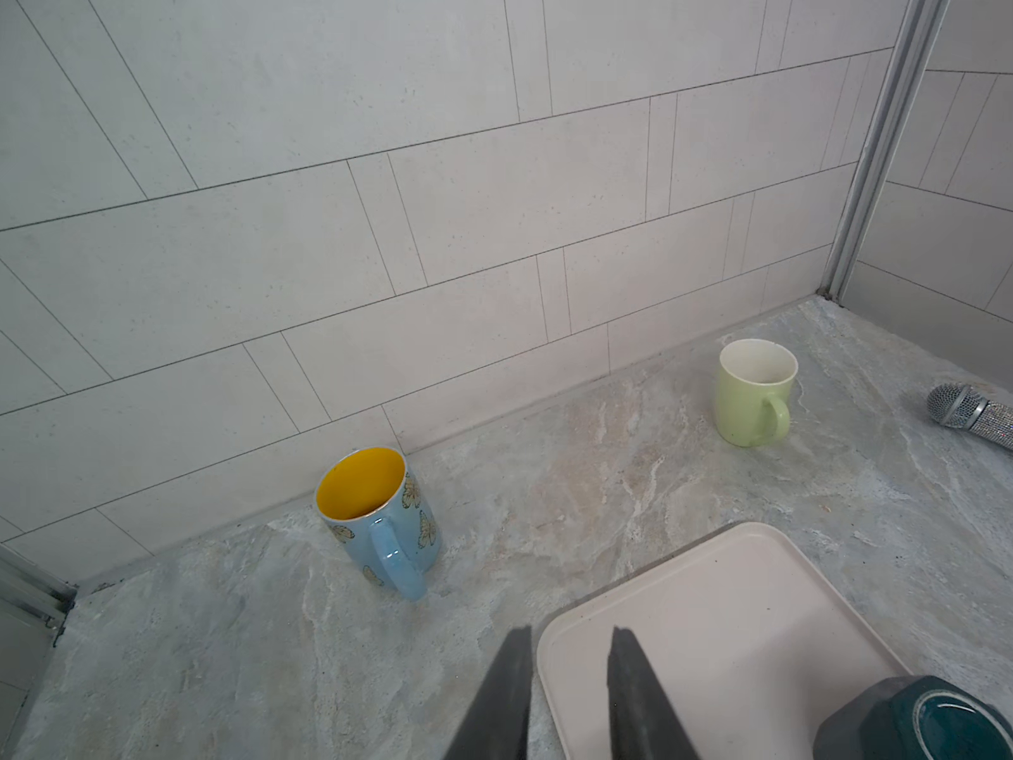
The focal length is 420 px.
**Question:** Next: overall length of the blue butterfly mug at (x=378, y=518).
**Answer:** Somewhere around 136 millimeters.

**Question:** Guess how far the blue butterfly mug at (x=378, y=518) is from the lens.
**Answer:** 369 millimeters or so.

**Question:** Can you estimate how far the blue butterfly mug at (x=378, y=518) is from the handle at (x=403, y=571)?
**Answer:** Straight line: 48 millimeters.

